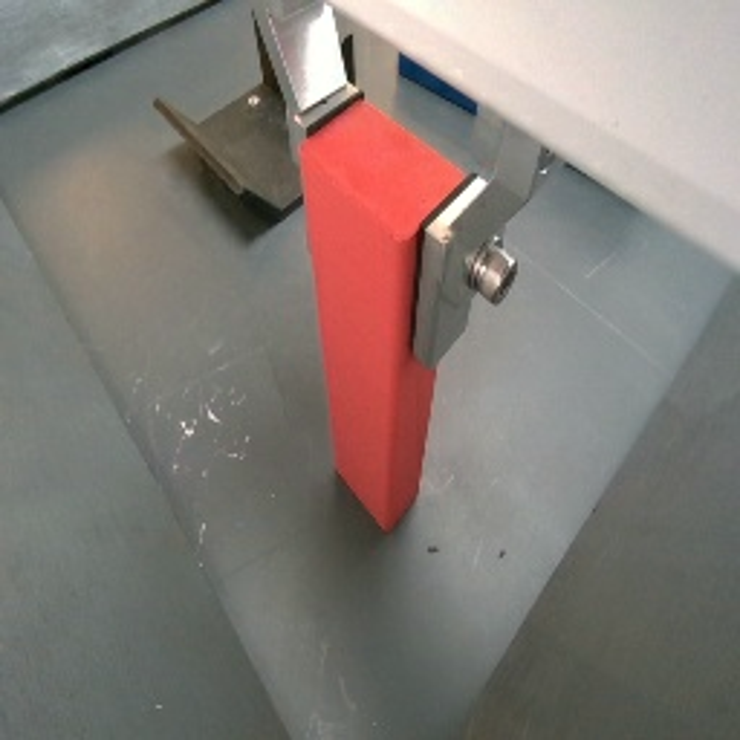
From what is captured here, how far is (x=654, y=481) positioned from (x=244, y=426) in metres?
0.211

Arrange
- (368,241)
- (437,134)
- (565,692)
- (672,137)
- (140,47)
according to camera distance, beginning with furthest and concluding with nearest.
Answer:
1. (140,47)
2. (437,134)
3. (565,692)
4. (368,241)
5. (672,137)

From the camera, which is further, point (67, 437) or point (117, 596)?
point (67, 437)

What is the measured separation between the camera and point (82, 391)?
0.247 metres

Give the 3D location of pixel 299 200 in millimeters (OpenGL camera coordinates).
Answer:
(-47, 95, -338)

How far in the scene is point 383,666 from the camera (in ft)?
0.666

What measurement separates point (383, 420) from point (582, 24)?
0.379 ft

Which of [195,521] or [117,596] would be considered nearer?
[117,596]

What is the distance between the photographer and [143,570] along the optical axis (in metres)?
0.195

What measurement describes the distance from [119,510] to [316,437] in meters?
0.101

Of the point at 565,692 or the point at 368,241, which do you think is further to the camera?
the point at 565,692

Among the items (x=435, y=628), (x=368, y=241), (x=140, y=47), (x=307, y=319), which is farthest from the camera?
(x=140, y=47)

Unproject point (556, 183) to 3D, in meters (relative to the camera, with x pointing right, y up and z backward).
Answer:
(0.149, 0.107, -0.344)

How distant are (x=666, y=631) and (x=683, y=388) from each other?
0.123 metres

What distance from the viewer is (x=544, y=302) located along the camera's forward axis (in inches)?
11.48

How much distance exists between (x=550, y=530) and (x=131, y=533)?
7.94 inches

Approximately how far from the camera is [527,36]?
0.073 m

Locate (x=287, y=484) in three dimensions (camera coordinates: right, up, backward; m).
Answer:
(-0.040, -0.046, -0.243)

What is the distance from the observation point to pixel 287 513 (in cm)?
23.6

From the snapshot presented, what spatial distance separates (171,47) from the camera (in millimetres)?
456

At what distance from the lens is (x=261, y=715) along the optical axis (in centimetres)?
18.1

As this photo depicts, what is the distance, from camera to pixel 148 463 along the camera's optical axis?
0.251m

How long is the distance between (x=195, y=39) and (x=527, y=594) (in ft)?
1.602
